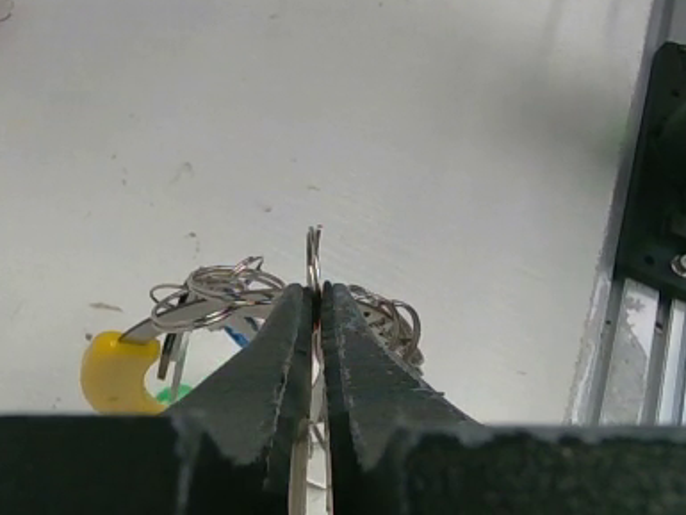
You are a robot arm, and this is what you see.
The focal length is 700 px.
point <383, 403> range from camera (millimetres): 84
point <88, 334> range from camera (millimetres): 329
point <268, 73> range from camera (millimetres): 416
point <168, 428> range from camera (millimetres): 35
